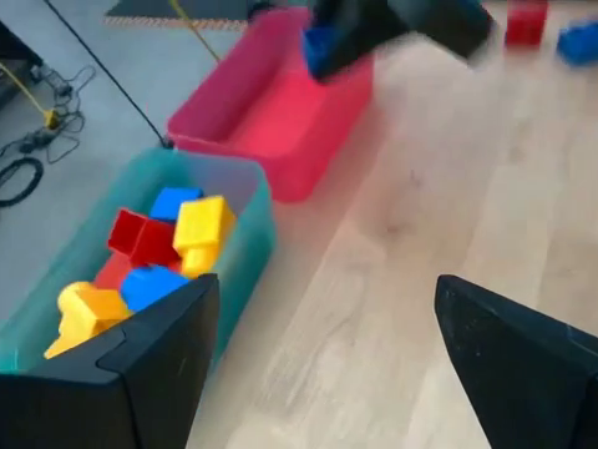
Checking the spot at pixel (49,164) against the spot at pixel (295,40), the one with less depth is the spot at pixel (295,40).
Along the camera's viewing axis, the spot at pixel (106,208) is 31 cm out.
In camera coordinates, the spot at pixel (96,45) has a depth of 255 cm.
